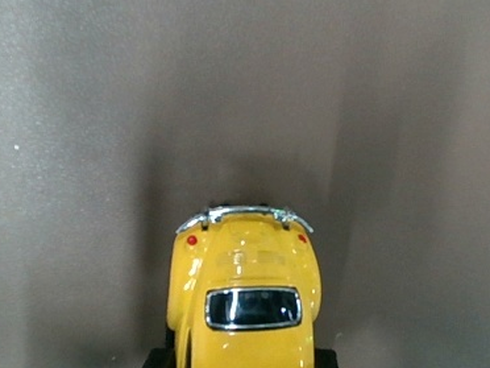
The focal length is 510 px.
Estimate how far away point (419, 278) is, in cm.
18.3
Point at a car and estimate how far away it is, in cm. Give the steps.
Pixel: (245, 292)
Edges: (176, 350), (313, 352)
Span in pixels = sqrt((313 - 176)^2 + (352 - 350)^2) = 137 px
Physical span ≈ 3.8 cm
Depth = focal length * physical span / span in pixels = 510 * 3.8 / 137 = 14.1 cm
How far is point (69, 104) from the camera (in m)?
0.145
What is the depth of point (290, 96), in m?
0.159
